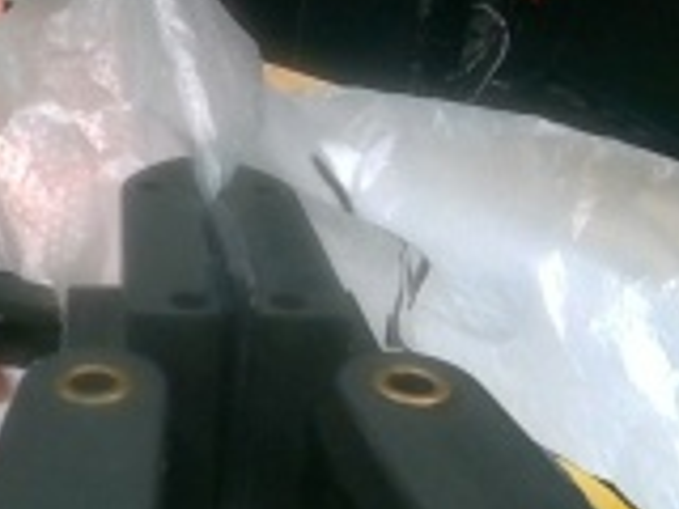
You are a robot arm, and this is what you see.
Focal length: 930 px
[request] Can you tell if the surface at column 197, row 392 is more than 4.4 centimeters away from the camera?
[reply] yes
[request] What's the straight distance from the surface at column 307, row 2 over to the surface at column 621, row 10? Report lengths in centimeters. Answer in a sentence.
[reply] The surface at column 307, row 2 and the surface at column 621, row 10 are 68 centimeters apart.
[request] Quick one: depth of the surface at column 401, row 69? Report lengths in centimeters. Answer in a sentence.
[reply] The range from the camera to the surface at column 401, row 69 is 180 centimeters.
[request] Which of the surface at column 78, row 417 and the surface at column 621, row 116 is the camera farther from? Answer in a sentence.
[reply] Given the surface at column 78, row 417 and the surface at column 621, row 116, the farther one from the lens is the surface at column 621, row 116.
